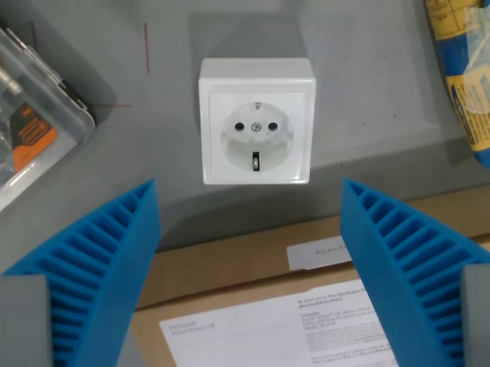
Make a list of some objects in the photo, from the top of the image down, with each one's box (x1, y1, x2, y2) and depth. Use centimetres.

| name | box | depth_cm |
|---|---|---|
| yellow and blue package | [425, 0, 490, 167] | 24.8 |
| clear plastic case | [0, 28, 95, 211] | 27.2 |
| white power socket | [199, 58, 316, 184] | 25.9 |
| brown cardboard box | [131, 185, 490, 367] | 29.4 |

